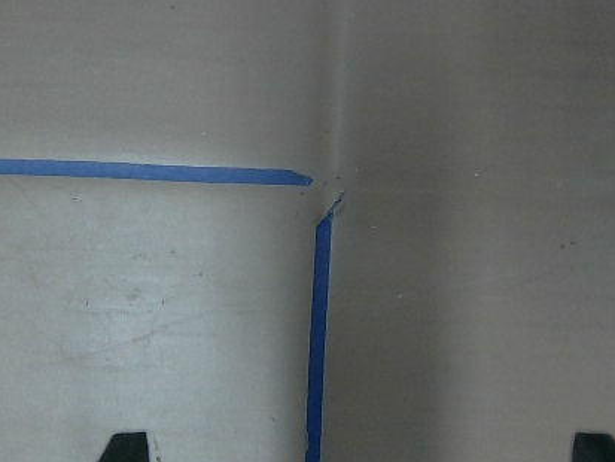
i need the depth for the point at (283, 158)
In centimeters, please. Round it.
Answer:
44
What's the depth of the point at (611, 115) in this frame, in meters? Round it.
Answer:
0.44
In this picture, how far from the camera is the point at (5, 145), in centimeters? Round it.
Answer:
43
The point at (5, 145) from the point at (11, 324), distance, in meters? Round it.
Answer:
0.11
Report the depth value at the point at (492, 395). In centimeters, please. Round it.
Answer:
46
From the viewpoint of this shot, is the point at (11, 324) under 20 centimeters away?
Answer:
no
